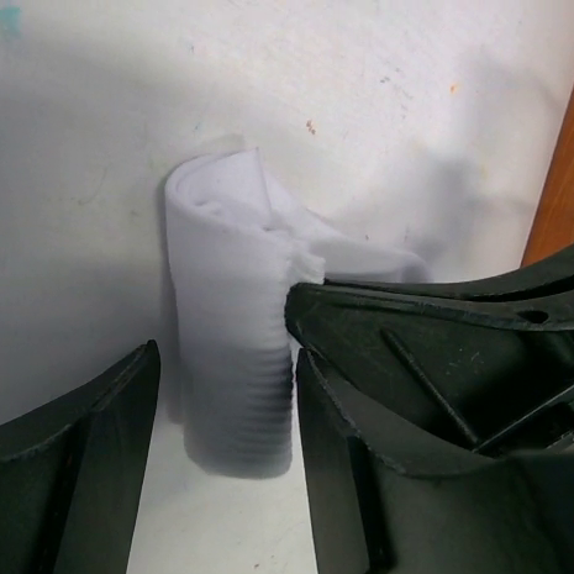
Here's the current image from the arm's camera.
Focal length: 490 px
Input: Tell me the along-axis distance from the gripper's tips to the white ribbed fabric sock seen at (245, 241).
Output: about 1.7 cm
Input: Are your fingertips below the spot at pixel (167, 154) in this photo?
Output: yes
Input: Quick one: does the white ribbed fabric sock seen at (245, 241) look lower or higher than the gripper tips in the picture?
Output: higher
